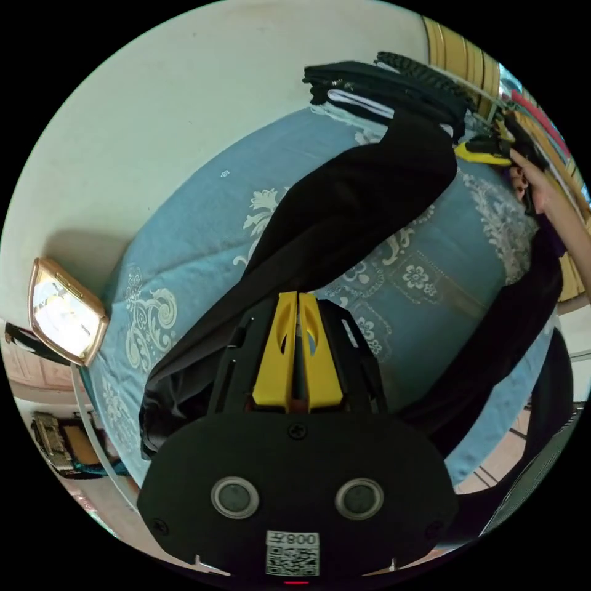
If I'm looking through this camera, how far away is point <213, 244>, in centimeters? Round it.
It's 31 centimeters away.

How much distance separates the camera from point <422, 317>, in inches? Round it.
8 inches, roughly.

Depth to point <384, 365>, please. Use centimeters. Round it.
It's about 21 centimeters away.

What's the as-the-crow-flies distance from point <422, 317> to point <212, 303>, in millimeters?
The distance is about 340 millimeters.

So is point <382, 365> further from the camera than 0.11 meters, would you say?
yes

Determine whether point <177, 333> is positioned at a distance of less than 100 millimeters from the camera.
no

